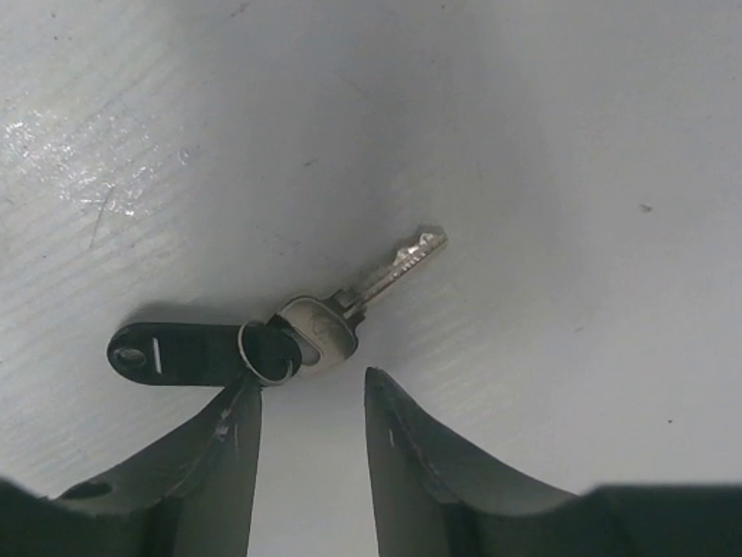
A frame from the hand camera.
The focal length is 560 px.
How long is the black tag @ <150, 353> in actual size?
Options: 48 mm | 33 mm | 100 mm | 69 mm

48 mm

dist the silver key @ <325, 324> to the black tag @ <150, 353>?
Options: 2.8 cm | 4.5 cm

4.5 cm

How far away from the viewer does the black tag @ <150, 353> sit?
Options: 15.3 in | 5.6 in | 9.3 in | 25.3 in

5.6 in

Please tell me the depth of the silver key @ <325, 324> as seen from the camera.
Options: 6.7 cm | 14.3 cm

14.3 cm

